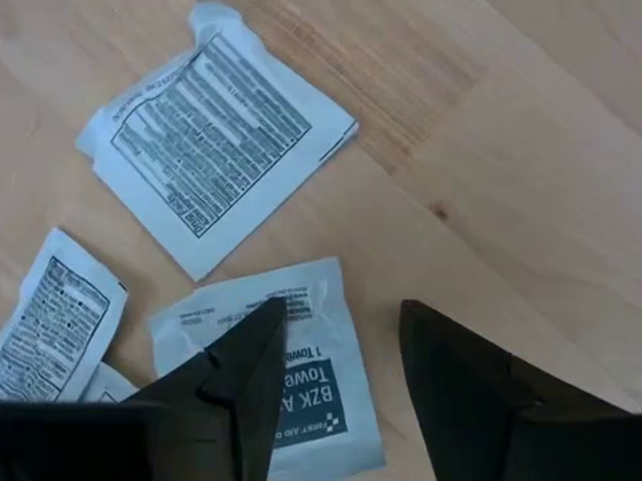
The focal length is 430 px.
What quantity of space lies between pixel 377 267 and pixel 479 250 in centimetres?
2.3

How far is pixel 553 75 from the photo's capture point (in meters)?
0.096

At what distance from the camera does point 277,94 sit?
10.3 centimetres

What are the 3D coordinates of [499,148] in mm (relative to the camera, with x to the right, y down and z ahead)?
(39, -20, 97)

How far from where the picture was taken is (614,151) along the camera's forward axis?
0.094 metres

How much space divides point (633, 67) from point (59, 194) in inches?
5.35

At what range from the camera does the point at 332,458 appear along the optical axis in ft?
0.325

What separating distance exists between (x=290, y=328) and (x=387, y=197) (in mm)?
37

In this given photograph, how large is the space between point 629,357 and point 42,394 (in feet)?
0.460

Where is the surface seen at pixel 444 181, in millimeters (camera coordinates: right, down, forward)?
(28, -13, 98)

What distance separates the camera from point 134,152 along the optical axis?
10.5 centimetres

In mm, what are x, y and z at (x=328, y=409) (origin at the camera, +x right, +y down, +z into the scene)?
(2, 39, 99)

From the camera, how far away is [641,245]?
0.310 feet

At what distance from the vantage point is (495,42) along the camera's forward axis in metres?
0.098

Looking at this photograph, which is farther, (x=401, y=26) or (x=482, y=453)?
(x=401, y=26)

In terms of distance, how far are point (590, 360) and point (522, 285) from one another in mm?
22

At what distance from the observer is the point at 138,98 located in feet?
0.344

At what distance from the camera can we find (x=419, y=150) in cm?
9.9

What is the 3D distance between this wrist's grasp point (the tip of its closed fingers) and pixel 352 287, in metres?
0.014

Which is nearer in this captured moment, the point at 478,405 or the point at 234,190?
the point at 478,405

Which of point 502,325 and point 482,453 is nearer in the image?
point 482,453

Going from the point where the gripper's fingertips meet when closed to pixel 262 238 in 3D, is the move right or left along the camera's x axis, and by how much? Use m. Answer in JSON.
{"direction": "left", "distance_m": 0.020}

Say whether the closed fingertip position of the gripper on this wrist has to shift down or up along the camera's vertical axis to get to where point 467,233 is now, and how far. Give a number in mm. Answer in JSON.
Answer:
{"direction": "up", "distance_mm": 22}

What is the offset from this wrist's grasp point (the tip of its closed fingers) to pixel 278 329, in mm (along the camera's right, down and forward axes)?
(-15, -2, -21)
